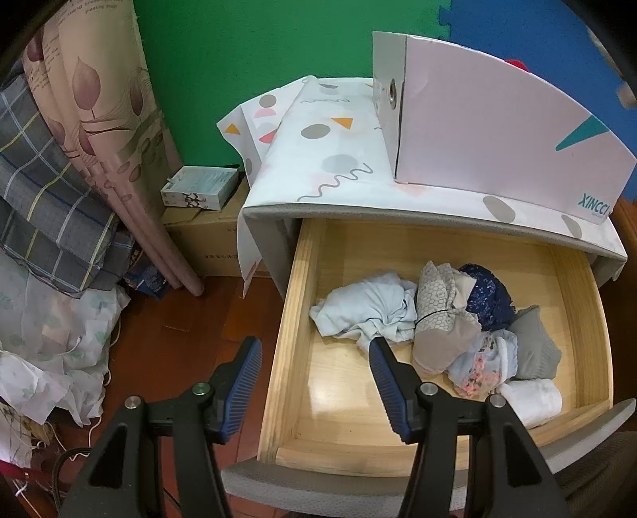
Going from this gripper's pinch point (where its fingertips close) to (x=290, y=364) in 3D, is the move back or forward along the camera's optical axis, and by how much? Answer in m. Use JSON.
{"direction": "forward", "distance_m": 0.047}

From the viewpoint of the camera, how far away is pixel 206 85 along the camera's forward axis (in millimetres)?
389

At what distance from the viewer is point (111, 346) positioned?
23.78 inches

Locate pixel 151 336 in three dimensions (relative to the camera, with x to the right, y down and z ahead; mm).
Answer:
(-502, 191, 616)

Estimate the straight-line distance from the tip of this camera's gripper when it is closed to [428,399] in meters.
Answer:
0.074

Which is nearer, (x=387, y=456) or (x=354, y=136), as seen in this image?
(x=387, y=456)

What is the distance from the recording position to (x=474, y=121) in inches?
4.43

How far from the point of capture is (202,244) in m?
0.561

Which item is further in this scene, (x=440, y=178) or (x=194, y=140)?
(x=194, y=140)

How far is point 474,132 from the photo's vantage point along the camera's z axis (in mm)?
119

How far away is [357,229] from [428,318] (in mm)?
160

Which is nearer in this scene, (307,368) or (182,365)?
(307,368)

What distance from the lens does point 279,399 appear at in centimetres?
16.1

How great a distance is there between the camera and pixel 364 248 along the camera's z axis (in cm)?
30.8

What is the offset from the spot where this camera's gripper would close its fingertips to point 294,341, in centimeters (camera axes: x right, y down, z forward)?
(-1.5, 1.8, 5.7)

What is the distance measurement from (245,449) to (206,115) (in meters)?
0.797

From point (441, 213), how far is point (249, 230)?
0.488ft

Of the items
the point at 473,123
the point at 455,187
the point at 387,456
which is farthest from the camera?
the point at 455,187

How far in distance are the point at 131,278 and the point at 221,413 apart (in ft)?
2.413

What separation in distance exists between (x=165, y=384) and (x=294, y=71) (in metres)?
0.828

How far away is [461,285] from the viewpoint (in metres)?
0.207

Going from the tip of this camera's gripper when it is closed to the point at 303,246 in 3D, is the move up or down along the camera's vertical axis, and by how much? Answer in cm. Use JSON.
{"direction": "up", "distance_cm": 6.1}

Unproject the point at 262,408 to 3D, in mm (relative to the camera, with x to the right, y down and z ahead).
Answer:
(-119, 310, 499)

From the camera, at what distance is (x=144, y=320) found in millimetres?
646

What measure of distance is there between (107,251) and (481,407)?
0.706m

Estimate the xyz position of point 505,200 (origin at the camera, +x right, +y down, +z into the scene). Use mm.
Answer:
(162, -62, 153)

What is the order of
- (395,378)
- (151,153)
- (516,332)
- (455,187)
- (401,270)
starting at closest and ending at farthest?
(395,378) → (455,187) → (516,332) → (401,270) → (151,153)
